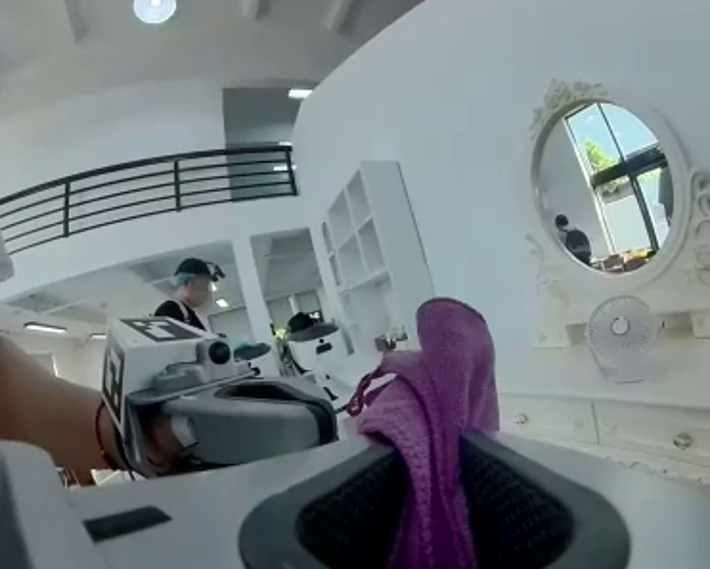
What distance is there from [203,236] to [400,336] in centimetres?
294.4

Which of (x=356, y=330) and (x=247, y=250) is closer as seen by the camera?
(x=356, y=330)

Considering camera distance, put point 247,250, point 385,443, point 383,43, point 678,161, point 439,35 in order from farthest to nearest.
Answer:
point 247,250 > point 383,43 > point 439,35 > point 678,161 > point 385,443

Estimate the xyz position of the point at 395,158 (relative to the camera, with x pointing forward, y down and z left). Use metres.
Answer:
(1.715, -0.789, -0.224)

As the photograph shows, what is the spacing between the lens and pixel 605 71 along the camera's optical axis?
530 millimetres

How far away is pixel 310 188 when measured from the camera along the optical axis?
3414mm

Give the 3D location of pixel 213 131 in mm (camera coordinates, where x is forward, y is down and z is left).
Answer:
(3888, -2136, 2106)

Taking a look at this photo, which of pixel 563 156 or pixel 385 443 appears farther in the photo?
pixel 563 156

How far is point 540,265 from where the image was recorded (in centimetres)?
90.6

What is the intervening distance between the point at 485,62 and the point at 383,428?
1.39m

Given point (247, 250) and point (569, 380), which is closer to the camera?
point (569, 380)

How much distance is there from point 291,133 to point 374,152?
296.8 cm

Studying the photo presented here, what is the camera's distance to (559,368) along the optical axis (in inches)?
25.26

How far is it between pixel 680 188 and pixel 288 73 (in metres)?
5.35

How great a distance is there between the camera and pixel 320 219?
329.8cm

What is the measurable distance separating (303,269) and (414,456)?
4181mm

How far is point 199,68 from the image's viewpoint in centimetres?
390.8

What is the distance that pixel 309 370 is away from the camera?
2.85 meters

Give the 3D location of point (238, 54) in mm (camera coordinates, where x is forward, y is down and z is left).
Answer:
(4066, -3651, 2097)

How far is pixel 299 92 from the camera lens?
433.2 cm

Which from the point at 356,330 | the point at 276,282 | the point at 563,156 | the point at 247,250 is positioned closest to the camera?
the point at 563,156

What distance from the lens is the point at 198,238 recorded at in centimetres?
348.4

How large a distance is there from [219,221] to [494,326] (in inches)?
137.35
